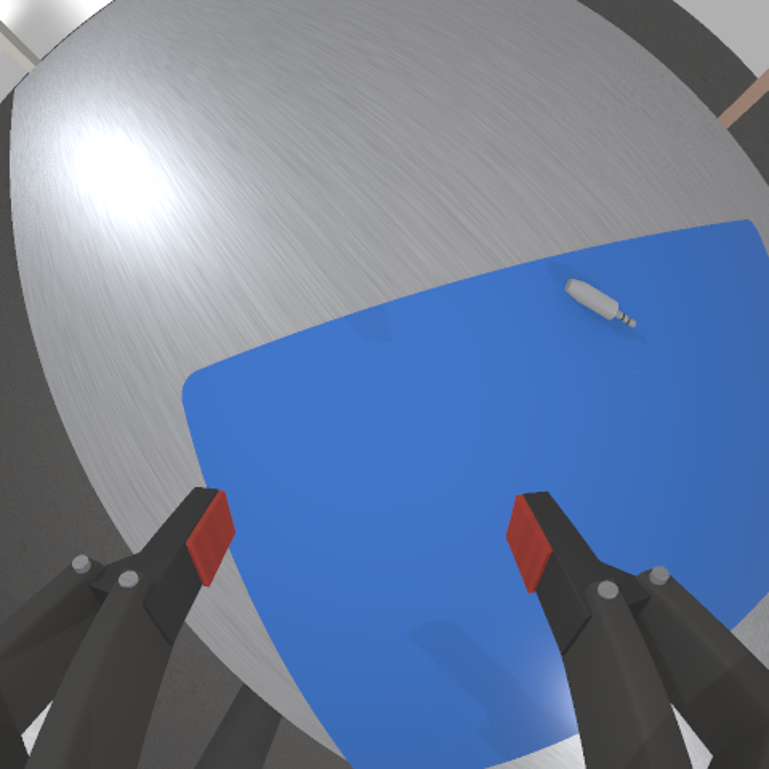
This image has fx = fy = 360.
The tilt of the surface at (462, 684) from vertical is 90 deg.
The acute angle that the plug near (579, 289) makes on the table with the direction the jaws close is 24 deg.
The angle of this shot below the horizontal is 86 deg.
